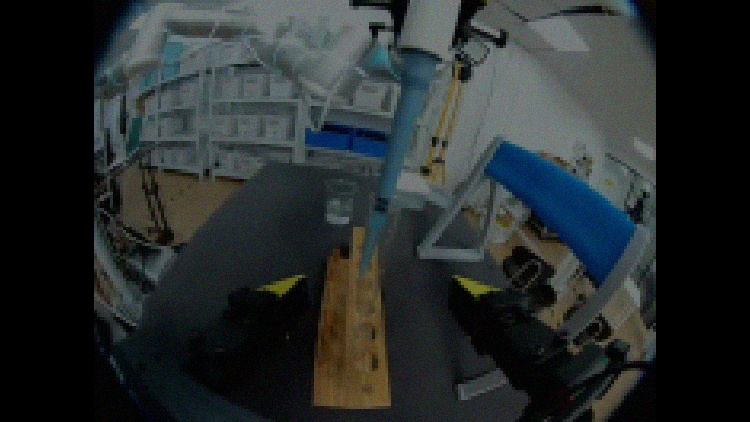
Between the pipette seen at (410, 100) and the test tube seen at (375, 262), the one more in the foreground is the pipette.
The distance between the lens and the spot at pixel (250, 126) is 158.5 cm.
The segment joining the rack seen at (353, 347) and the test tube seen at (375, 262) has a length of 8.4 cm.
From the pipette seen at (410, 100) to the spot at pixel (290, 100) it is 187.5 cm.
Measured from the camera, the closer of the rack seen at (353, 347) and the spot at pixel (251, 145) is the rack seen at (353, 347).
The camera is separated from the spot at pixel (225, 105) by 173.9 cm.
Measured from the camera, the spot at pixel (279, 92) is 147.1 cm away.
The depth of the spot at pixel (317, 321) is 23.7 cm.
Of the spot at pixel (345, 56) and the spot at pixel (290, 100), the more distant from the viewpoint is the spot at pixel (290, 100).
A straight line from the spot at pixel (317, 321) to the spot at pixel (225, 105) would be 279.3 cm long.
